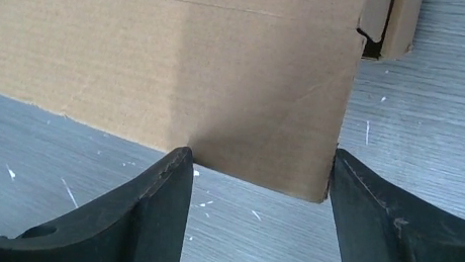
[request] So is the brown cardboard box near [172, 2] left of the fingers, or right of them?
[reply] Left.
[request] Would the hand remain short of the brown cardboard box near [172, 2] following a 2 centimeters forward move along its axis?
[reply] Yes.
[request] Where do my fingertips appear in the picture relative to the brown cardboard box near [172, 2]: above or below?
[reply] Below.
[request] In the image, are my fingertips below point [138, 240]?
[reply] No.
